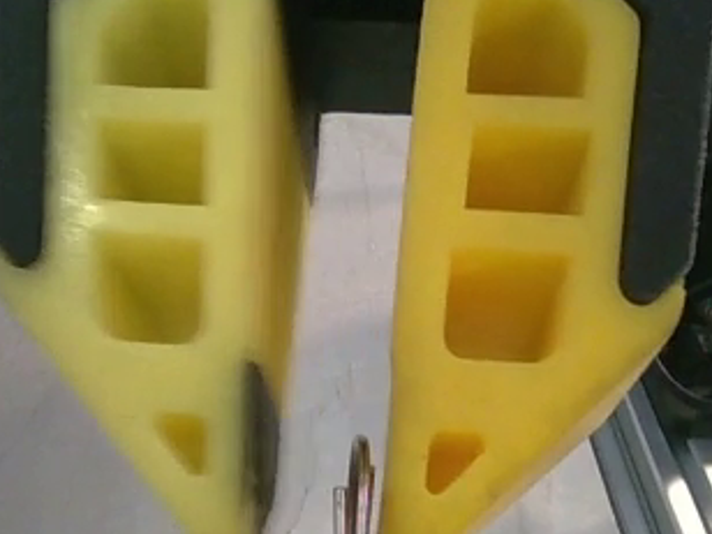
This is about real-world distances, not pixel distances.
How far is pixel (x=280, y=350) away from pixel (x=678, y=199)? Around 4.6 cm.
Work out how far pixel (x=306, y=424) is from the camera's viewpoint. Around 36.0 cm.
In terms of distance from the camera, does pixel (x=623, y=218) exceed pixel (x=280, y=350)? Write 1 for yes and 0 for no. 0
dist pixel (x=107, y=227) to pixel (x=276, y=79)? ~2.5 cm
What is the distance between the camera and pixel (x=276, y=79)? 9.8 cm from the camera.
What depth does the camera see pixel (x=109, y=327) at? I'd say 8.6 cm.
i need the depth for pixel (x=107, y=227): Its depth is about 8.5 cm.
